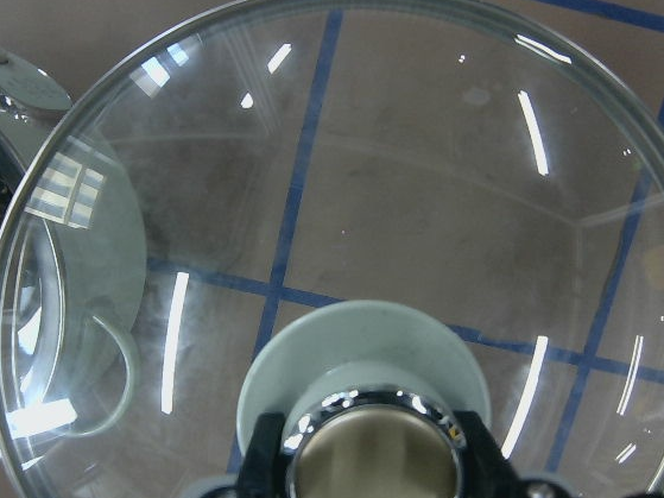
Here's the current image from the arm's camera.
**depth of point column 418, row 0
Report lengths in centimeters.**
around 16.6 cm

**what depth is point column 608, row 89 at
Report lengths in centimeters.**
around 16.9 cm

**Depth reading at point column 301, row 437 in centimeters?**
around 12.6 cm

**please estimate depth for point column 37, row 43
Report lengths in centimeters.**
around 36.4 cm

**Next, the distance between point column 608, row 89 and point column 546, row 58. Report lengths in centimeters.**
around 2.1 cm

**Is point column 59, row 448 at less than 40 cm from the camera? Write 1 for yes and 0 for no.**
1

